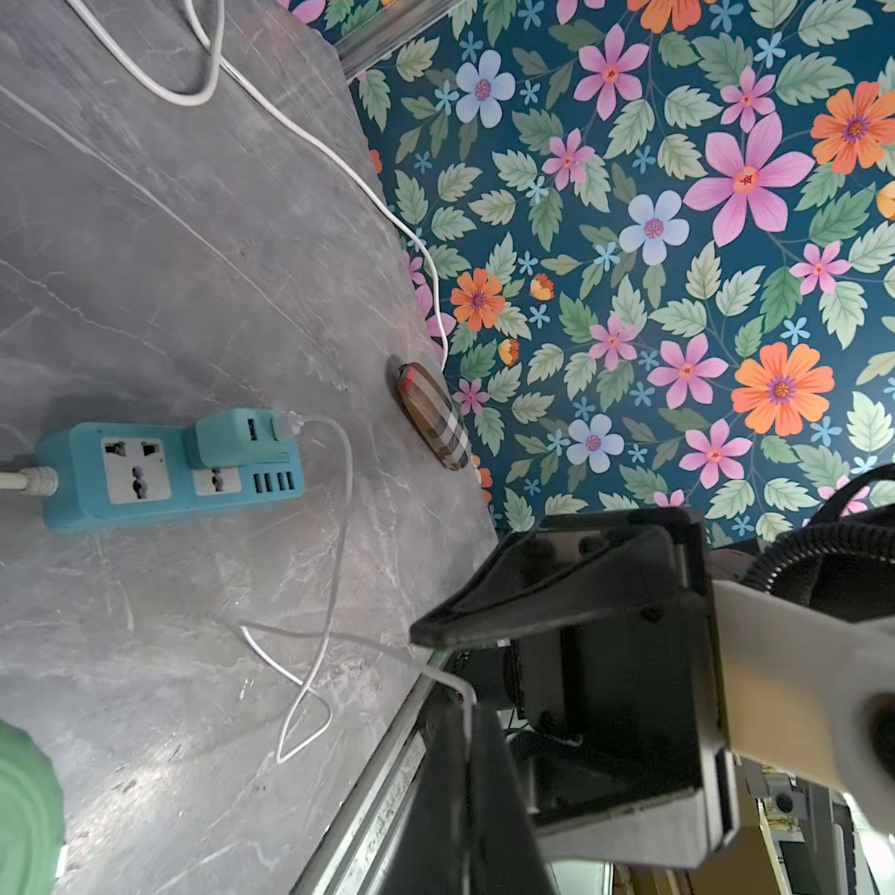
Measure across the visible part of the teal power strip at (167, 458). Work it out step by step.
Real size ≈ 5.2 cm
Endpoints: (163, 425), (176, 519)
Size in the image = √((176 − 163)² + (519 − 425)²) = 95 px
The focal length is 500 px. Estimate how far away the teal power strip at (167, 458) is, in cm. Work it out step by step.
Depth = focal length × real size ÷ size in the image = 500 × 5.2 ÷ 95 = 27.4 cm
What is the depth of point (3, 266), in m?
0.266
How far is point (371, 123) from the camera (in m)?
0.768
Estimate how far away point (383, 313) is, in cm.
64.1
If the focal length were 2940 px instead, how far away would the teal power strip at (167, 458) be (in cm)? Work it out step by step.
Depth = focal length × real size ÷ size in the image = 2940 × 5.2 ÷ 95 = 160.9 cm
